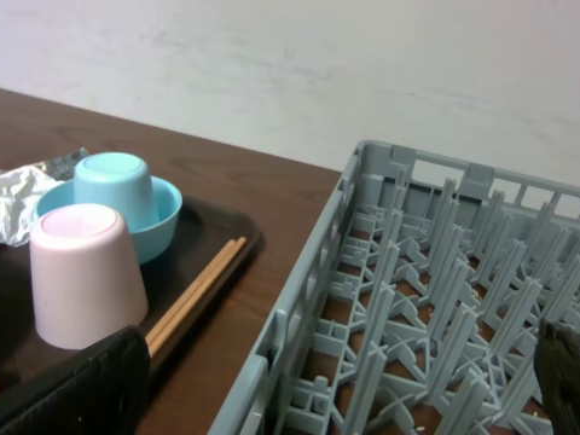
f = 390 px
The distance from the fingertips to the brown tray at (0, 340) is 294 millimeters.
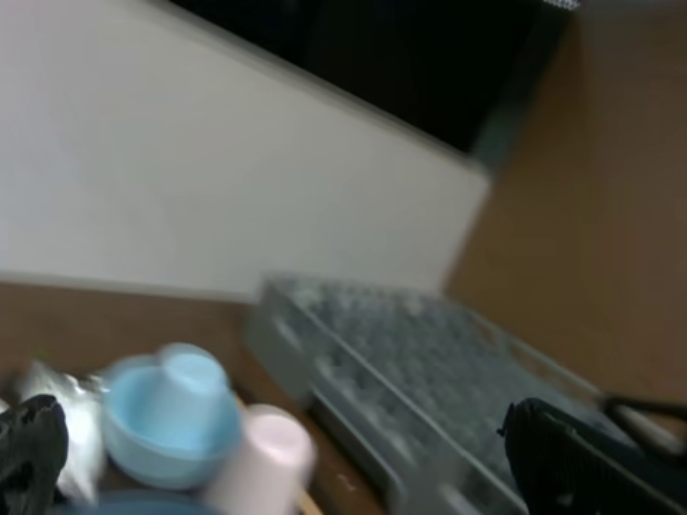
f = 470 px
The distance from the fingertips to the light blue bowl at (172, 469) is 305 millimeters.
